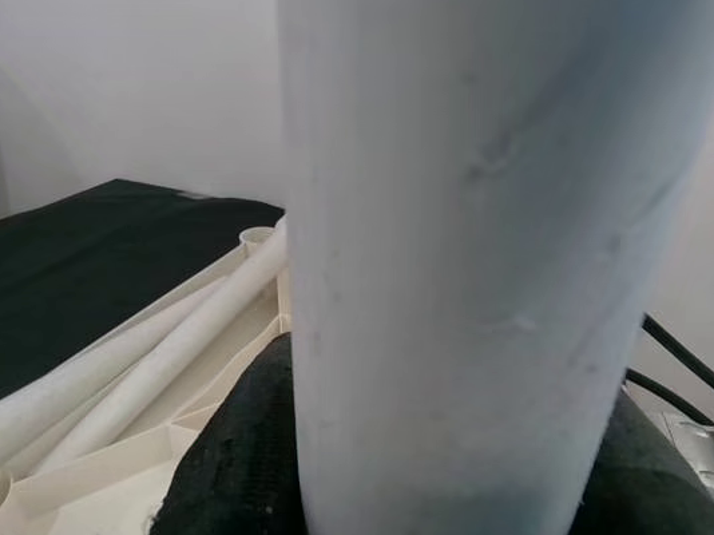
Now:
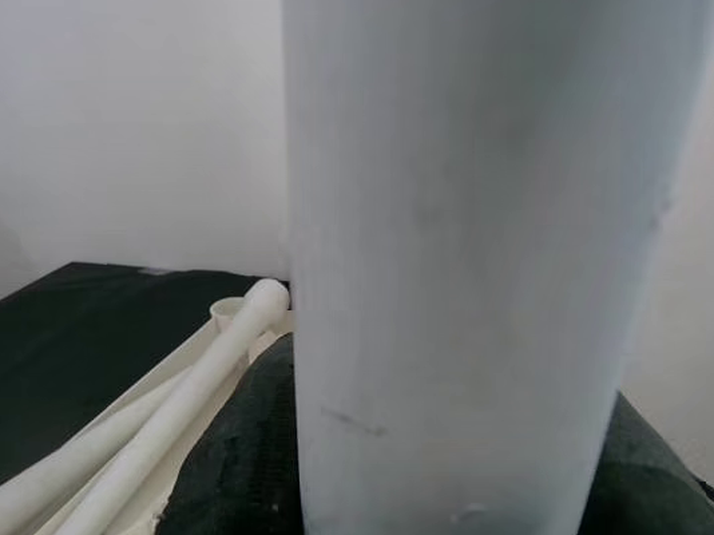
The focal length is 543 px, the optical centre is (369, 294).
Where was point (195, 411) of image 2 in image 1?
[223, 326]
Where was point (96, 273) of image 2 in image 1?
[136, 191]
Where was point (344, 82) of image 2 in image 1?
out of view
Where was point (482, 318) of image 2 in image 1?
out of view
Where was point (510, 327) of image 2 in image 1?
out of view
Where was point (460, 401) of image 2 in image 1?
out of view
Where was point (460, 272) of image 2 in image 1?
out of view
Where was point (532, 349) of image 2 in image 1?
out of view
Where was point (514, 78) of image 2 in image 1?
out of view
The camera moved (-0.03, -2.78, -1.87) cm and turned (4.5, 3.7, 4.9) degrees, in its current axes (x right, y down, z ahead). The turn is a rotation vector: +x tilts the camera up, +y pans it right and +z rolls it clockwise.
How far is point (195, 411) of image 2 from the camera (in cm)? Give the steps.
Same point in image 1: (223, 326)
Lens distortion: small
Corrected for the turn = (223, 326) rotated by (-4.5, -3.7, -4.9) degrees = (188, 384)
Disparity in y = 384 − 411 = -27 px
Pixels from centre = 384 − 294 = 90 px
Depth = (focal length × move down − pixels from centre × move ahead) / disparity = (543 × (-2.78) − 90 × (-1.87)) / (-27) = (-1509.54 − (-168.3)) / (-27) = -1341.24 / (-27) = 49.7 cm
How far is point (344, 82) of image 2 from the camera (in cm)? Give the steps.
Same point in image 1: out of view, so can't triangulate
Depth ≈ 5.0 cm
